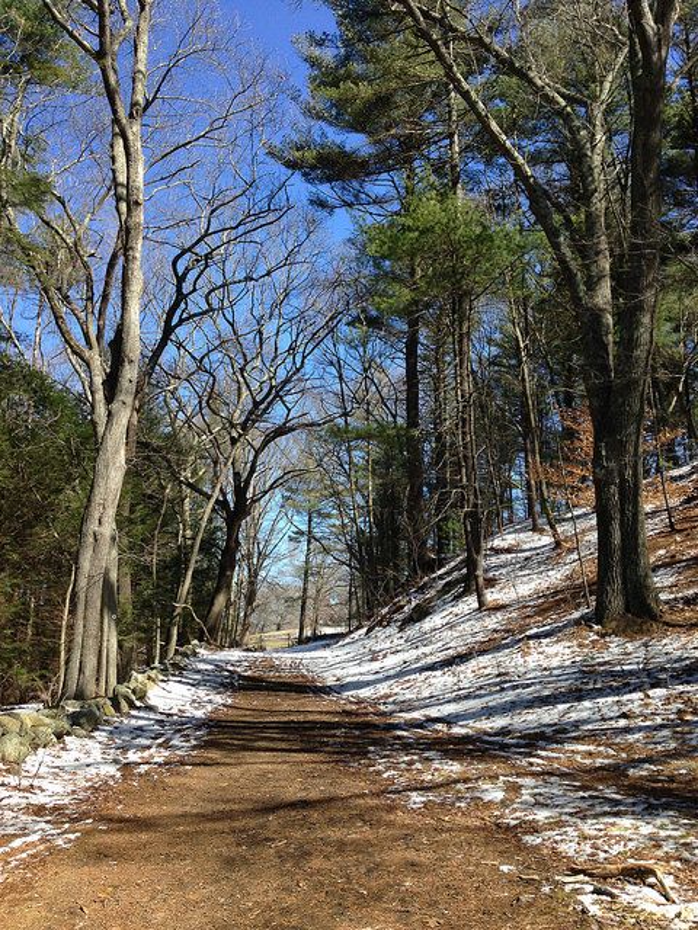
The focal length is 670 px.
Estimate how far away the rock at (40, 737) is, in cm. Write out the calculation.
Opposite edges: (28, 738), (56, 739)
True size ≈ 22.9 cm
Size in the image = √((56 − 28)² + (739 − 738)²) = 28 px
Depth = focal length × true size ÷ size in the image = 670 × 22.9 ÷ 28 = 548.0 cm
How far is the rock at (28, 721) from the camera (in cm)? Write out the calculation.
Opposite edges: (8, 717), (45, 717)
True size ≈ 30.1 cm
Size in the image = 45 − 8 = 37 px
Depth = focal length × true size ÷ size in the image = 670 × 30.1 ÷ 37 = 545.1 cm
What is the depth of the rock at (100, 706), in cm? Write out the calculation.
Opposite edges: (92, 699), (115, 716)
True size ≈ 29.8 cm
Size in the image = √((115 − 92)² + (716 − 699)²) = 29 px
Depth = focal length × true size ÷ size in the image = 670 × 29.8 ÷ 29 = 688.5 cm
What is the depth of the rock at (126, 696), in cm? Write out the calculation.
Opposite edges: (124, 685), (124, 712)
True size ≈ 30.8 cm
Size in the image = 712 − 685 = 27 px
Depth = focal length × true size ÷ size in the image = 670 × 30.8 ÷ 27 = 764.3 cm
